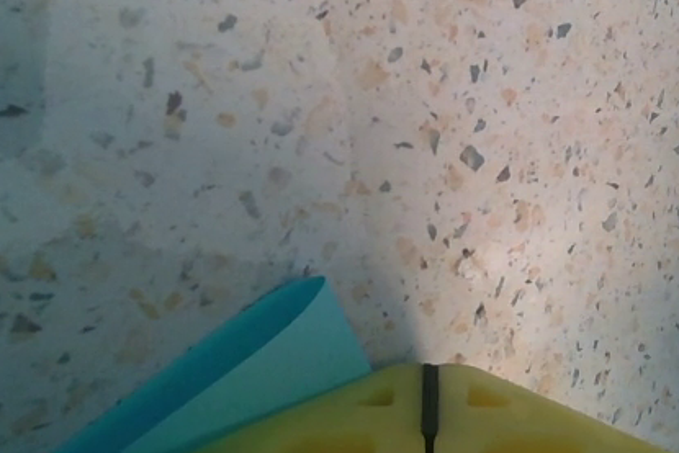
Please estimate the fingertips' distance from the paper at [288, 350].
2.7 cm.
